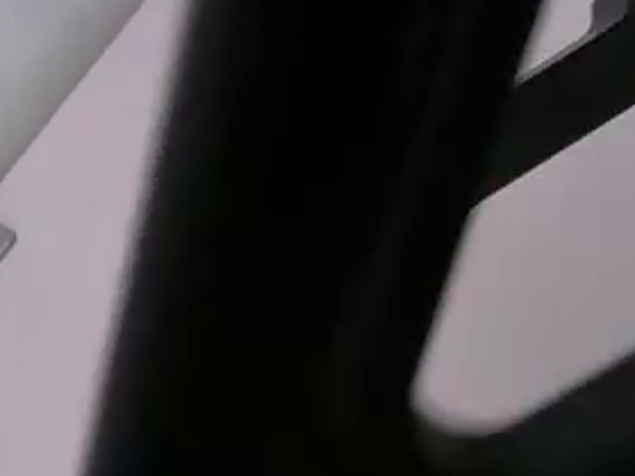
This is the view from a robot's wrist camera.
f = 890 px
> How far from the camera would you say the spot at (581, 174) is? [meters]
0.302 m
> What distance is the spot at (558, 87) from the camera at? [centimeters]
10.9 cm
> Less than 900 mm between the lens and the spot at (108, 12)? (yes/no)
yes
